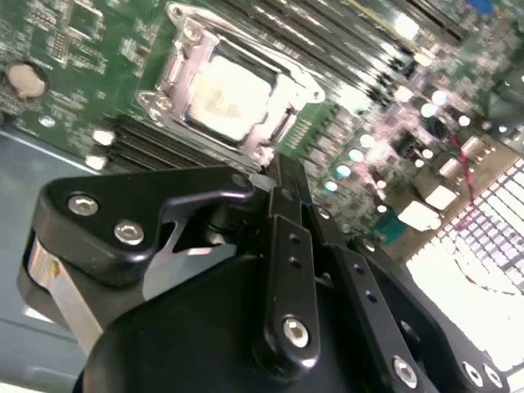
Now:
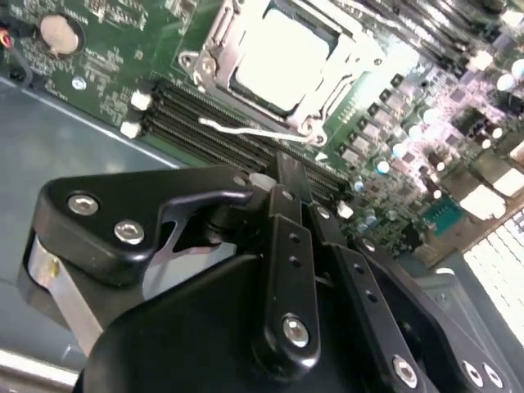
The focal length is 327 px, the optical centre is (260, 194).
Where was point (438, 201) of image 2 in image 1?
[385, 214]
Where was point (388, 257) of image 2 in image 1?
on the gripper
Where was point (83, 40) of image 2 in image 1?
[49, 84]
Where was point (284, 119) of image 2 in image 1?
[236, 148]
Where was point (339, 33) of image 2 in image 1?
[277, 72]
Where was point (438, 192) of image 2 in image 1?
[382, 207]
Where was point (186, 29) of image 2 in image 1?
[142, 73]
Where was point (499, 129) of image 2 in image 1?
[428, 150]
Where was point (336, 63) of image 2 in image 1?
[278, 97]
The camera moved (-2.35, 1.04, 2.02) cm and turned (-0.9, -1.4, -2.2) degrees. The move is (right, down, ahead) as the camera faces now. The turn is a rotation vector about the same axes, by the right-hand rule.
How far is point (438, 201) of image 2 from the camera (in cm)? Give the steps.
Same point in image 1: (385, 214)
Lens distortion: small
Corrected for the turn = (385, 214) rotated by (0.9, 1.4, 2.2) degrees = (393, 214)
Shift in x = 393 - 438 = -45 px
Pixels from centre = 393 - 260 = 133 px
Depth = (focal length * move right - pixels from centre * move ahead) / shift = (327 * (-2.35) - 133 * 2.02) / (-45) = (-768.45 - 268.66) / (-45) = -1037.11 / (-45) = 23.0 cm
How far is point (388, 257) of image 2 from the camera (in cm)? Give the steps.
Same point in image 1: it moves with the camera, so can't triangulate
Depth: about 11.5 cm
